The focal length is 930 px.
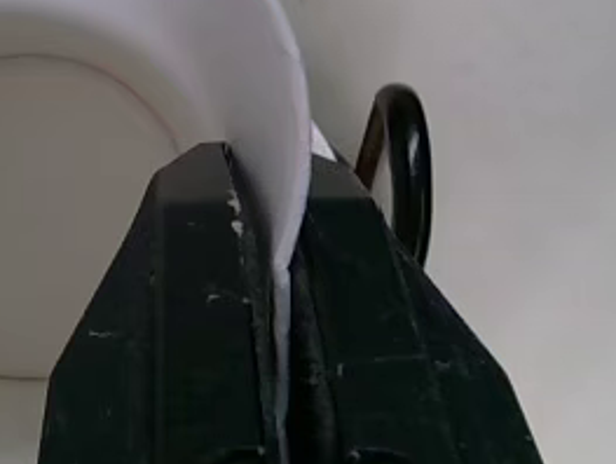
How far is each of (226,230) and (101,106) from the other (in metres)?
0.06

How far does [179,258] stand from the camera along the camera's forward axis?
7.0 centimetres

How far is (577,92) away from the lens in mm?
276

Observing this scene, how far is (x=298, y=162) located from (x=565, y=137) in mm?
211

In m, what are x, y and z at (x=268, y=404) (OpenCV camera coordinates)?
(-0.003, 0.012, 0.065)

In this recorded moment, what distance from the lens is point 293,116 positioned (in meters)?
0.08

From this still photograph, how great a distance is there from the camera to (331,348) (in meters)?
0.07

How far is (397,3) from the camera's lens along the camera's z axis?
0.905ft

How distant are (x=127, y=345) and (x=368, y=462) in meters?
0.02

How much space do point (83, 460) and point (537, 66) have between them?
0.786 ft

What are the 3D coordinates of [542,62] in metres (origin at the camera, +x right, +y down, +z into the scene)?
(0.067, -0.049, 0.277)

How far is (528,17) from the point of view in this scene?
27.9 cm

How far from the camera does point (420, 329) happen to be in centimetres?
6.9

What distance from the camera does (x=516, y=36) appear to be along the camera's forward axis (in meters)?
0.28

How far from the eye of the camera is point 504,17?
0.912ft

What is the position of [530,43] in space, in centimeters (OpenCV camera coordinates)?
(6.4, -5.5, 27.7)
